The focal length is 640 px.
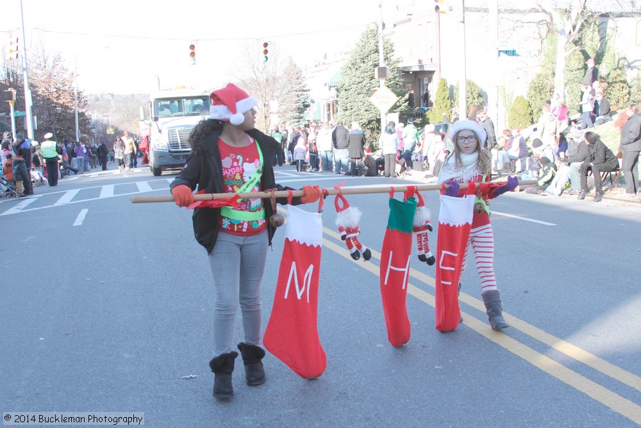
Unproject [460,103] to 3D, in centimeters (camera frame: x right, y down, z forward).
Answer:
(442, -348, 2016)

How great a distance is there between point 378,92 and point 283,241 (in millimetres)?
17111

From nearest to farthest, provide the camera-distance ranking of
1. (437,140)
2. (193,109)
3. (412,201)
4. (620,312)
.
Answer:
(412,201) < (620,312) < (437,140) < (193,109)

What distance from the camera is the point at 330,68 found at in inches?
2714

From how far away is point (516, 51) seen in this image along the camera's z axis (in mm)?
18062

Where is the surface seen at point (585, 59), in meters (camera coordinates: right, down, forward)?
(13.45, -7.80, 32.44)

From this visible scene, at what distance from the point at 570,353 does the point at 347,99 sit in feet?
140

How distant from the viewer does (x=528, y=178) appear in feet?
54.8

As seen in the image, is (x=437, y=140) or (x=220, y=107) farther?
(x=437, y=140)

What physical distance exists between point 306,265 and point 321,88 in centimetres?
6338

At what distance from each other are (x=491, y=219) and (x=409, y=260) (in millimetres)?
6985

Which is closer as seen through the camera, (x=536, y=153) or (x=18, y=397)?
(x=18, y=397)

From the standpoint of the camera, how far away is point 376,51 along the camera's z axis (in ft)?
147

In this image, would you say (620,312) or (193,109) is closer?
(620,312)

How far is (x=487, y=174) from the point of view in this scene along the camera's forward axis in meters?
5.32

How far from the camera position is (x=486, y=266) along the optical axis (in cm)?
525

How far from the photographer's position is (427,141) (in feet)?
71.1

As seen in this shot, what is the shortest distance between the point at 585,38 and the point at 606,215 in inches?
926

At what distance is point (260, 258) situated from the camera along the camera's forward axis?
4215 millimetres

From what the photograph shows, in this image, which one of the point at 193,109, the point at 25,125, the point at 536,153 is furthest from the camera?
the point at 25,125

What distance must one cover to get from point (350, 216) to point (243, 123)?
104cm

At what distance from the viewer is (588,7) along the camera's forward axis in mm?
31531

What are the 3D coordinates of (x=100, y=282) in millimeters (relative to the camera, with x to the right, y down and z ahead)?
(-2577, 803, 7484)
